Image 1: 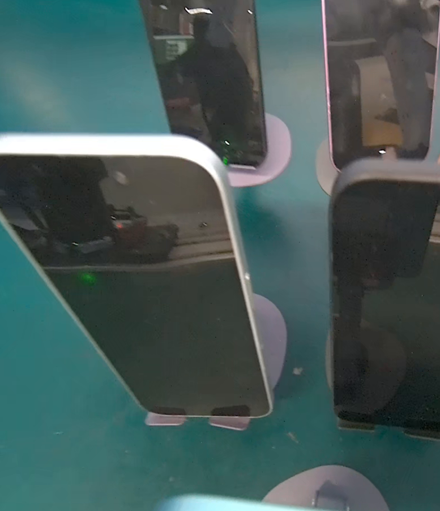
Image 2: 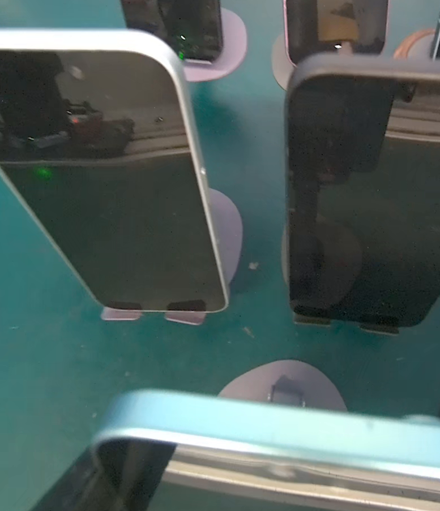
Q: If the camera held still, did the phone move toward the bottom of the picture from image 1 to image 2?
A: no
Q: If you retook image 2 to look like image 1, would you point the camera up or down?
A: up
